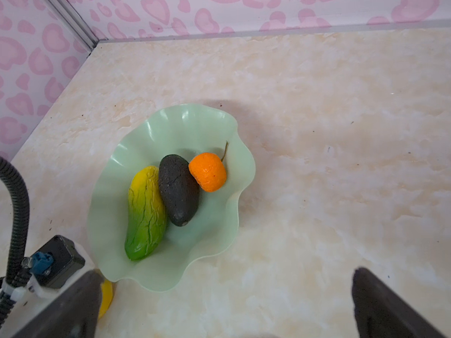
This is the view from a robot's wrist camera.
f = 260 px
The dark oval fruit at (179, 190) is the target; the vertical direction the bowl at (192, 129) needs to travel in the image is down.
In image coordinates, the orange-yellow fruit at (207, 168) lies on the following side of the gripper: left.
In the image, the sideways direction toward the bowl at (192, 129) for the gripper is left.
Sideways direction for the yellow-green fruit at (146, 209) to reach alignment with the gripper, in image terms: right.
